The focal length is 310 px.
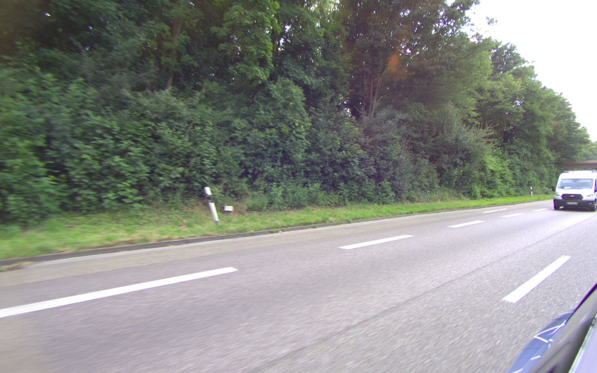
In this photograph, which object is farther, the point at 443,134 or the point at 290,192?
the point at 443,134

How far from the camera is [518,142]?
3890 cm

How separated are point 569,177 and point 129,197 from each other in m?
25.7

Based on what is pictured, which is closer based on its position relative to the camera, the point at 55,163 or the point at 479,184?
the point at 55,163

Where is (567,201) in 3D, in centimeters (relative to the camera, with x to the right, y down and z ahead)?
(1685, 88, 1969)

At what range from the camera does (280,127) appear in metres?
13.6

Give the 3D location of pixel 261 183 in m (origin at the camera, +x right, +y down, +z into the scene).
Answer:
(-1.56, -0.12, 12.95)

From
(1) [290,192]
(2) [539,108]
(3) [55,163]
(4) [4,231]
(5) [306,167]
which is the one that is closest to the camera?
(4) [4,231]

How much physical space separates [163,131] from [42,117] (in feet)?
10.8

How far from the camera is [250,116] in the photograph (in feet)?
45.9

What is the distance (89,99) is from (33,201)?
12.7 feet

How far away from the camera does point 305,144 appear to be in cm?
1526

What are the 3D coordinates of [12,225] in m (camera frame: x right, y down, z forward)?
(-6.56, 0.87, 7.04)

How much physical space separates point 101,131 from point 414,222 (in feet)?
37.4

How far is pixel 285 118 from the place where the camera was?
1424cm

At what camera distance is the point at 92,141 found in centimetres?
916

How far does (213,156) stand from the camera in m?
12.2

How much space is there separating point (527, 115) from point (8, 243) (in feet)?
165

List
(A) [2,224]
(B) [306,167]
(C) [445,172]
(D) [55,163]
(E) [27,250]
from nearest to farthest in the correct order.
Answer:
(E) [27,250]
(A) [2,224]
(D) [55,163]
(B) [306,167]
(C) [445,172]

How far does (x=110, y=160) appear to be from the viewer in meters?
9.29

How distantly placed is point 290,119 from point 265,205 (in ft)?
13.7

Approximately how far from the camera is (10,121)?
25.8 feet
